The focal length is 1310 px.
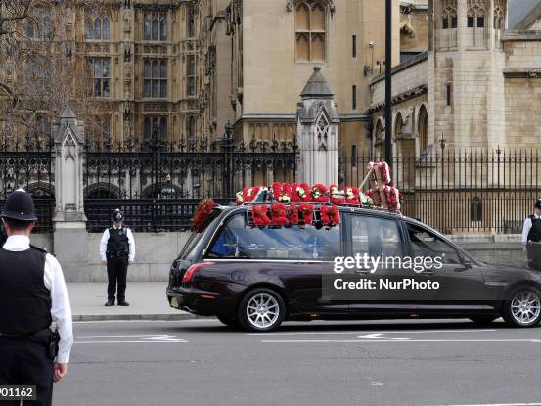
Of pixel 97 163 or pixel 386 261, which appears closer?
pixel 386 261

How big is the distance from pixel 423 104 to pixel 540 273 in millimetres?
30312

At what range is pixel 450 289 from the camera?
56.0 ft

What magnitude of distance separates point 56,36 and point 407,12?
2657 cm

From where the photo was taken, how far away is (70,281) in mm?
25946

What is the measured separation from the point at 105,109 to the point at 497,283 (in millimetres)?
61168

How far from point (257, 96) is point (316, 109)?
26.2 metres

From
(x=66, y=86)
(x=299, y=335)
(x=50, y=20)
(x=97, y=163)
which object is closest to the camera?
(x=299, y=335)

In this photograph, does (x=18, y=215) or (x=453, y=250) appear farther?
(x=453, y=250)

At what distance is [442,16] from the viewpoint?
44761 mm

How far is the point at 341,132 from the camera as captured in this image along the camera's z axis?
54662 mm

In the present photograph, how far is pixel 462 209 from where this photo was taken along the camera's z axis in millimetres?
34635

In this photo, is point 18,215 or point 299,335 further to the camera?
point 299,335

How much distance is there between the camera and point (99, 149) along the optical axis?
26228 mm

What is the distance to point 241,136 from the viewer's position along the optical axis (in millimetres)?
53998

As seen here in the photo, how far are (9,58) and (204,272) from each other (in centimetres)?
2238

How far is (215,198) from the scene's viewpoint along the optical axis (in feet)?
86.6

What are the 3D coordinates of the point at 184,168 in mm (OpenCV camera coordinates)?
(-1739, -692, 26403)

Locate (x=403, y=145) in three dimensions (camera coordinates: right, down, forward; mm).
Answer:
(4947, -2146, 48603)

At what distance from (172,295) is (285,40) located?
36.0 meters

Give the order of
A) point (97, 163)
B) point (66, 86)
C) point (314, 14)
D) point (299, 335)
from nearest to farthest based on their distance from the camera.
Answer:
1. point (299, 335)
2. point (97, 163)
3. point (66, 86)
4. point (314, 14)

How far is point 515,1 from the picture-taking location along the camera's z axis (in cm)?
5896

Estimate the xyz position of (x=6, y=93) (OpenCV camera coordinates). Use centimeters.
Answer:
(-673, -279, 3327)
